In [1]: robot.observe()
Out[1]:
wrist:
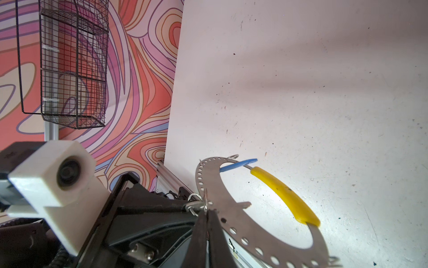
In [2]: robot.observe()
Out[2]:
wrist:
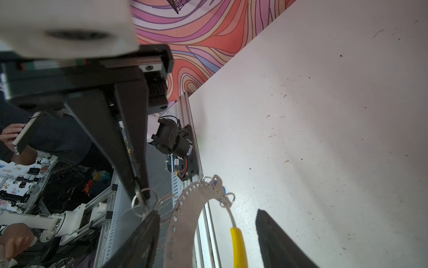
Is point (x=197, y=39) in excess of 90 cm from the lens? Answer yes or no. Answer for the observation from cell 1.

No.

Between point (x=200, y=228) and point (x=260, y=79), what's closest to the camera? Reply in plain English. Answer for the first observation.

Point (x=200, y=228) sits closer.

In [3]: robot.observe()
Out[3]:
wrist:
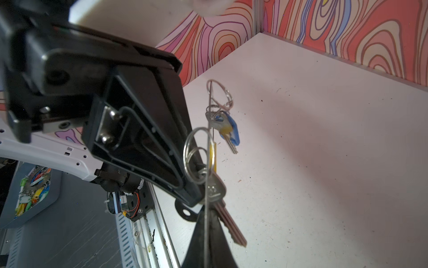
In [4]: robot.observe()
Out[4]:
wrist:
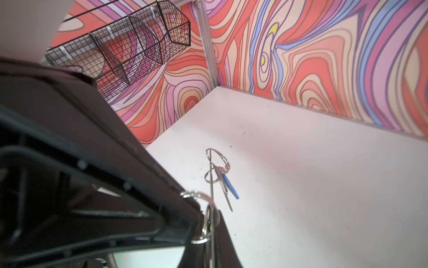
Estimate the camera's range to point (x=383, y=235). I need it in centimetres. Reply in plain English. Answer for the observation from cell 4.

About 28.6 cm from the camera.

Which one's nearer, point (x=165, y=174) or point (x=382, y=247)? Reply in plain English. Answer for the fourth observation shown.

The nearer one is point (x=165, y=174).

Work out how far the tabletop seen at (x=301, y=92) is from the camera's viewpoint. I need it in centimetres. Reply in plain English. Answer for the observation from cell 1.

Roughly 29.4 cm.

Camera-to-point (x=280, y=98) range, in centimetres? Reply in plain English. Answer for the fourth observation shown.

Approximately 63.1 cm.

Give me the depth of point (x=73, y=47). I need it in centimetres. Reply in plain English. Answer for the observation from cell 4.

It's 40.3 cm away.

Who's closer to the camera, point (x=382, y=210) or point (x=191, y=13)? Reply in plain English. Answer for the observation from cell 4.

That's point (x=382, y=210).

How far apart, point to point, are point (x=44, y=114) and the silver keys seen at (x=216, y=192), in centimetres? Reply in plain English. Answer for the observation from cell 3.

10.6 cm

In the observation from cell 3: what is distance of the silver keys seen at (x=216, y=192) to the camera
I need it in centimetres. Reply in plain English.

The depth is 8.9 cm.

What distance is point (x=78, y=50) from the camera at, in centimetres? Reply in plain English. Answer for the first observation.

About 45.9 cm from the camera.

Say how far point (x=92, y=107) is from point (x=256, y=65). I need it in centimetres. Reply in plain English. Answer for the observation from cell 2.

About 51.4 cm apart.

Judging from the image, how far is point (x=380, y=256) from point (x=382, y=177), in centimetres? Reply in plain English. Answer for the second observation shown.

Roughly 10.3 cm in a straight line.

